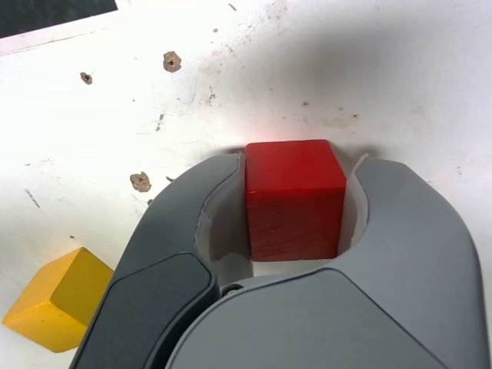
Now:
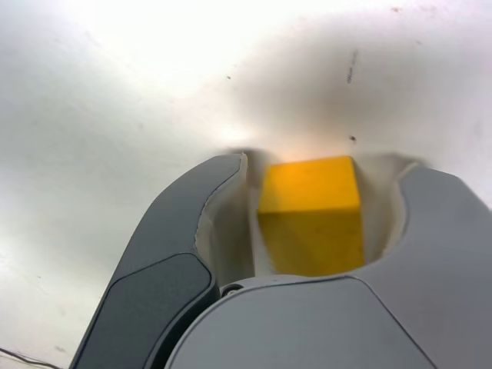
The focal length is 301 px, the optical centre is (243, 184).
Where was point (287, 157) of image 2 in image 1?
[42, 259]
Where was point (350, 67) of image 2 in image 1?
[32, 200]
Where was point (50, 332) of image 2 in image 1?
out of view
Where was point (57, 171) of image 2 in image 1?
out of view
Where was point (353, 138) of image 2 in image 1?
[72, 238]
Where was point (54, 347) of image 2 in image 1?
out of view
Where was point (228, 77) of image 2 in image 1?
out of view
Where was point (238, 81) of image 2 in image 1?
out of view
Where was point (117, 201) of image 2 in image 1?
out of view
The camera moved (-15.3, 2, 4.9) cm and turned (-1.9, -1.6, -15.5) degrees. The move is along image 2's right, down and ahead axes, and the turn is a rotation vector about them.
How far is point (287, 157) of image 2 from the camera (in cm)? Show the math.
Same point in image 1: (42, 259)
Lens distortion: small
With the camera's turn undone = (42, 259) rotated by (1.9, 1.6, 15.5) degrees = (44, 193)
Shift in x = 44 - 287 = -243 px
Pixels from centre = 44 - 243 = -199 px
Depth = (focal length * move right - pixels from centre * move ahead) / shift = (301 * (-15.3) - (-199) * 4.9) / (-243) = (-4605.3 - (-975.1)) / (-243) = -3630.2 / (-243) = 14.9 cm
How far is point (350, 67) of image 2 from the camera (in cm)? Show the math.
Same point in image 1: (32, 200)
Lens distortion: small
With the camera's turn undone = (32, 200) rotated by (1.9, 1.6, 15.5) degrees = (48, 135)
Shift in x = 48 - 350 = -302 px
Pixels from centre = 48 - 243 = -195 px
Depth = (focal length * move right - pixels from centre * move ahead) / shift = (301 * (-15.3) - (-195) * 4.9) / (-302) = (-4605.3 - (-955.5)) / (-302) = -3649.8 / (-302) = 12.1 cm
